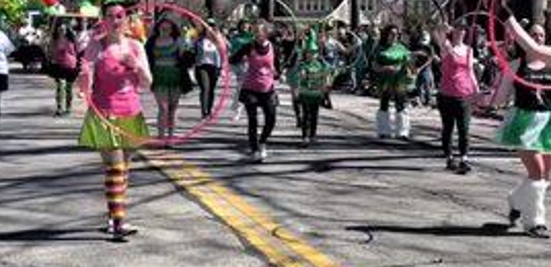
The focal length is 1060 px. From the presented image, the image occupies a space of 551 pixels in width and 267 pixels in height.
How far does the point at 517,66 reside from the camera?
9.17 m

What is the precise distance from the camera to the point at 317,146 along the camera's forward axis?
1463 cm

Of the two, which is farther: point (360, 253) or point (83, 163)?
point (83, 163)

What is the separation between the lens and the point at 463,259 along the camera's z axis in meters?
7.32

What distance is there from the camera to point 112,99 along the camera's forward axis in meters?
8.27

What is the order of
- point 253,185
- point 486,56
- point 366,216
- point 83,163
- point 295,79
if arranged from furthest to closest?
point 486,56
point 295,79
point 83,163
point 253,185
point 366,216

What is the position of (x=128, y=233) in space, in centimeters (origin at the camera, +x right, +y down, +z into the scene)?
(-109, 74, 812)

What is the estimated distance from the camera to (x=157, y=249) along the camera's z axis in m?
7.65

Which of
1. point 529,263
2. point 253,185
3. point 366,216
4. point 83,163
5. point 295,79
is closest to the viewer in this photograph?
point 529,263

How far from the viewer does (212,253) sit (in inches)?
294

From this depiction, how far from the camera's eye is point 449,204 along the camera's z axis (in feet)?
32.0

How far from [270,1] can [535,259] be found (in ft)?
102

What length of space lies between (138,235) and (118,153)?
0.64 m

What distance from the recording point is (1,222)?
883 centimetres

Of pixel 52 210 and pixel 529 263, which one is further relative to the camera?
pixel 52 210

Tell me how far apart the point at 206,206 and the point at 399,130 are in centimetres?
716

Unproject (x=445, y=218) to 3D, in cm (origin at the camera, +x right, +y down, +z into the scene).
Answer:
(145, 73, 897)

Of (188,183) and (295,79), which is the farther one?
(295,79)

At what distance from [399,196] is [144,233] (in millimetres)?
2972

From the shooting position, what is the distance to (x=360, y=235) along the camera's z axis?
8146 millimetres

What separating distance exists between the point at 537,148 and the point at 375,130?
9089mm

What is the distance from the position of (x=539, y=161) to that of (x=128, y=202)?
12.1 ft

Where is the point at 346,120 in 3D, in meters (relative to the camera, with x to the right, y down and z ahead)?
(1.30, -0.24, 19.31)
